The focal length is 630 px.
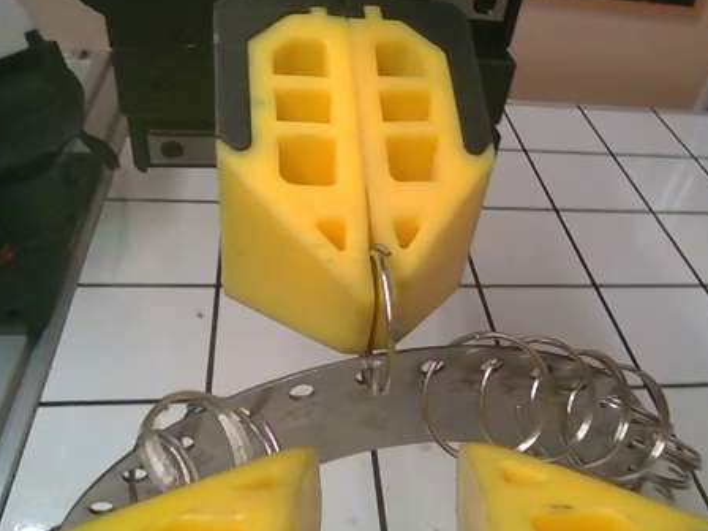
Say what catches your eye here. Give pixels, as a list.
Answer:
- grey metal keyring [331,383]

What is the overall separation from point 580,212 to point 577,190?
3.6 cm

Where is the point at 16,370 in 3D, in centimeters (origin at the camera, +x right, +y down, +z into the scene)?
(-21.0, 6.5, 39.6)

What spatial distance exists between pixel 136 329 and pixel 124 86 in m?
0.303

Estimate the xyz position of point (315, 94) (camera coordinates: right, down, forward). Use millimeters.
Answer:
(-7, -31, 113)

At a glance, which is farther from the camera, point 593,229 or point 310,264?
point 593,229

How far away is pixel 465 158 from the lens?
4.36 inches

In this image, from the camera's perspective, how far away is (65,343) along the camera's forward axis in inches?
16.22

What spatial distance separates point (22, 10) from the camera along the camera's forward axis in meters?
0.379

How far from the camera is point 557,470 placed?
0.259 ft

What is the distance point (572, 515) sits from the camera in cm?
7.0

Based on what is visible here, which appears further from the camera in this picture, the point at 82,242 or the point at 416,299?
the point at 82,242

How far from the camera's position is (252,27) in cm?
11.9

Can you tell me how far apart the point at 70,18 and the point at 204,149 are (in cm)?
61.8

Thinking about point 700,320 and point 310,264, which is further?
point 700,320

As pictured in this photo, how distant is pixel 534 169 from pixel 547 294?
0.180m

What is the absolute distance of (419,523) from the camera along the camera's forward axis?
0.346 metres

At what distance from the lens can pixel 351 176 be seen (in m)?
0.106
